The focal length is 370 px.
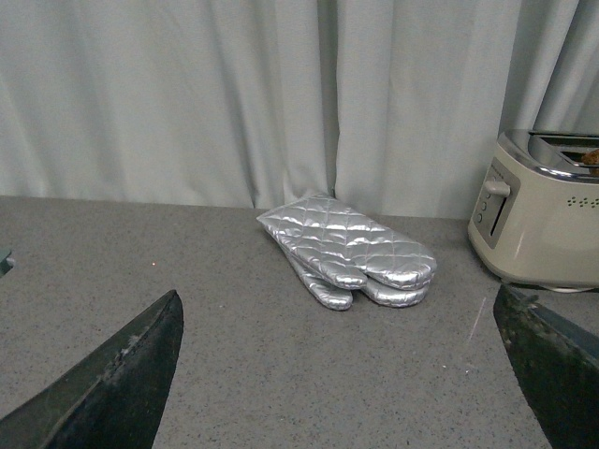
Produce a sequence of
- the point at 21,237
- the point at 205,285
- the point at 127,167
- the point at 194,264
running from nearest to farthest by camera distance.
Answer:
the point at 205,285 → the point at 194,264 → the point at 21,237 → the point at 127,167

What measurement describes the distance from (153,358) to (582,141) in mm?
656

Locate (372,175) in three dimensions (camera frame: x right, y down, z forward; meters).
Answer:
(0.127, -0.095, 0.653)

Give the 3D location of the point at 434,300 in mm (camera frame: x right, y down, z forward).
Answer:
(186, 97, 511)

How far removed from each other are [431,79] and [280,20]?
0.243 m

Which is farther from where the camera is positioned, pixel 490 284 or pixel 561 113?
pixel 561 113

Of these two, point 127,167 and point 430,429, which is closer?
point 430,429

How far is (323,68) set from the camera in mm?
581

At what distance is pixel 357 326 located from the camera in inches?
18.40

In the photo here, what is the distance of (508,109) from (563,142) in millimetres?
97

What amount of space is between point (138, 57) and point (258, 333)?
46.2 centimetres

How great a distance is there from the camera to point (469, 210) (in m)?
0.674

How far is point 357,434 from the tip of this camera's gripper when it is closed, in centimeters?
30.6

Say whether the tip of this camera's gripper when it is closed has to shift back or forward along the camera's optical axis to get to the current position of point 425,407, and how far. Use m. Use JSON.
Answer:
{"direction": "forward", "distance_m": 0.273}

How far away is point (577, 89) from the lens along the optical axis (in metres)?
0.561

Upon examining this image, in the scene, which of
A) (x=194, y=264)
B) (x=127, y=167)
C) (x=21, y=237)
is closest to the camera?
(x=194, y=264)

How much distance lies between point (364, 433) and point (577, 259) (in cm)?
36.8

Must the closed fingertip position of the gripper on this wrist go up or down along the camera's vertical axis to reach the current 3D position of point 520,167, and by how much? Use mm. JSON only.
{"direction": "up", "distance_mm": 97}

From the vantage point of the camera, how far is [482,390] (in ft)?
1.282

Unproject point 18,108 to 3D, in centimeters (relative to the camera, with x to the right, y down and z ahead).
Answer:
(-47.4, -20.4, 62.4)

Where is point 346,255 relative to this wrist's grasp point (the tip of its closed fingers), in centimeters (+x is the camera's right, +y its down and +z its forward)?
(5.9, 1.9, 43.9)

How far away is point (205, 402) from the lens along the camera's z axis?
37.4 cm

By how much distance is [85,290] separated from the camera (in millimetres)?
507

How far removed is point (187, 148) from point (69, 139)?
0.211 metres

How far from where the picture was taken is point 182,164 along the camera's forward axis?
0.678 metres

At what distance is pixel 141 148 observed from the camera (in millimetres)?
664

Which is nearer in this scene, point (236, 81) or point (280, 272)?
point (280, 272)
